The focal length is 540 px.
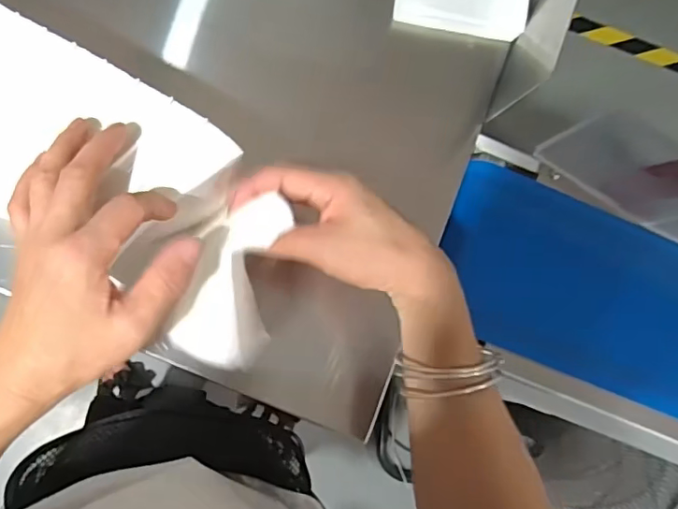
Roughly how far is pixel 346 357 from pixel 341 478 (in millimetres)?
753

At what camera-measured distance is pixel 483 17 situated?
0.517m

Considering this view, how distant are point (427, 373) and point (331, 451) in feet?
3.059

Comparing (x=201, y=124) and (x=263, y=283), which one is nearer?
(x=201, y=124)

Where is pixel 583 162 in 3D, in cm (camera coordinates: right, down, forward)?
(39.4, -15.3, 96.8)

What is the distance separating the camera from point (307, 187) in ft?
1.135

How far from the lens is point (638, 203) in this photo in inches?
20.98

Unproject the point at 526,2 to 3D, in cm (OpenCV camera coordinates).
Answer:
(16.4, -22.7, 51.8)

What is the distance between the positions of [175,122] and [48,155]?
0.264 feet

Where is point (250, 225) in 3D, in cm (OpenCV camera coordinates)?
(-5.6, -1.8, 33.1)

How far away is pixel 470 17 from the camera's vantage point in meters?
0.517

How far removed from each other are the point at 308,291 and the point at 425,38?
0.265 meters

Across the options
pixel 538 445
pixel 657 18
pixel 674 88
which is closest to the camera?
pixel 538 445

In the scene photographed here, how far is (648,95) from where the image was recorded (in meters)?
1.753

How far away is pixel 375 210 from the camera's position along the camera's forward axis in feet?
1.119

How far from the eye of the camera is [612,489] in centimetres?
100.0

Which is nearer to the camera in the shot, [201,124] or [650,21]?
[201,124]

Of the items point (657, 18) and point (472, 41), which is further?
point (657, 18)

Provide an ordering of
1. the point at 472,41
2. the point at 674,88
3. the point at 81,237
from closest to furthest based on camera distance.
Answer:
1. the point at 81,237
2. the point at 472,41
3. the point at 674,88

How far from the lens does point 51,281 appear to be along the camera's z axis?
10.11 inches

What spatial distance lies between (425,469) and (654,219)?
325 millimetres

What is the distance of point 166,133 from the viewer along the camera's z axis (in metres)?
0.333

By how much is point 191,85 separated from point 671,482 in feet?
3.187
